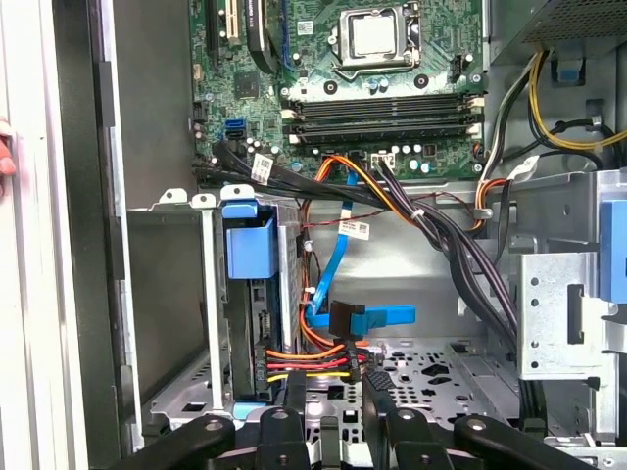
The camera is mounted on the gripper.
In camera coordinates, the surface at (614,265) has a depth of 170 mm.
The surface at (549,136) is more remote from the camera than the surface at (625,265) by 112 mm.
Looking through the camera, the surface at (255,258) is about 200 mm away.
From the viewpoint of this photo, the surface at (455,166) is 322 mm away.
